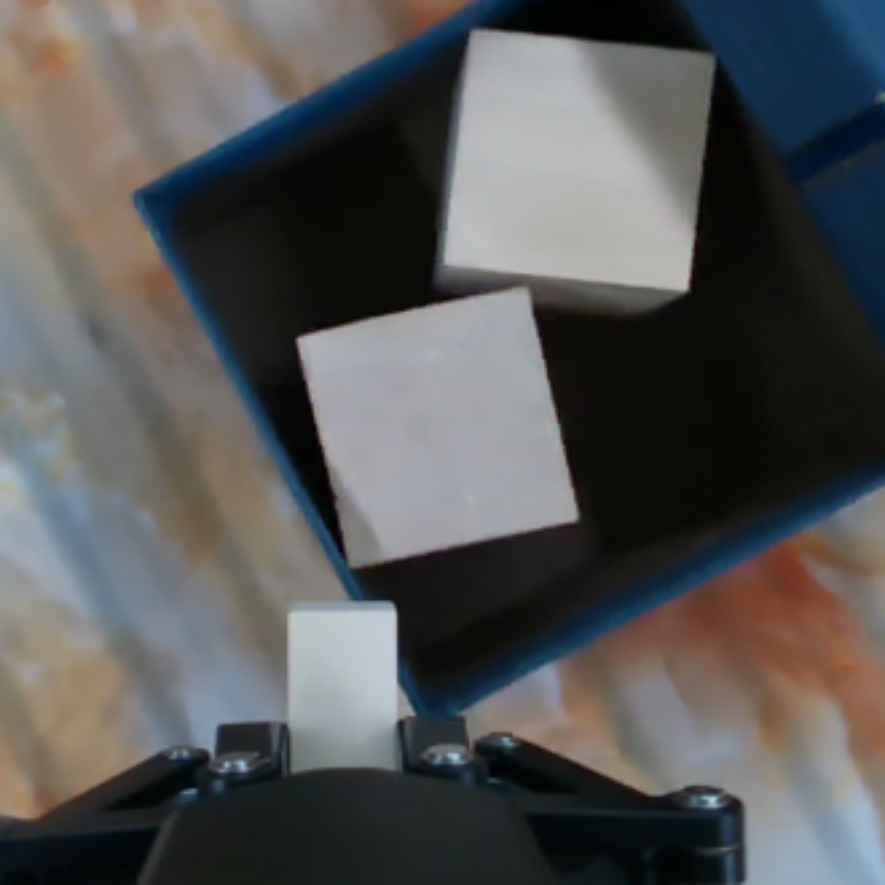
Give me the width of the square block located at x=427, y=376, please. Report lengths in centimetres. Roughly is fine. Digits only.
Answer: 6
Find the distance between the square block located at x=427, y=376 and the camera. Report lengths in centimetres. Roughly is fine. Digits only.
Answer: 30
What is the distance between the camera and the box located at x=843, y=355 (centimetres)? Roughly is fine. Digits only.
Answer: 35
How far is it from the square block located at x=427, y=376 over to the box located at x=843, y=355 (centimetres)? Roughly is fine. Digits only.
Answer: 14
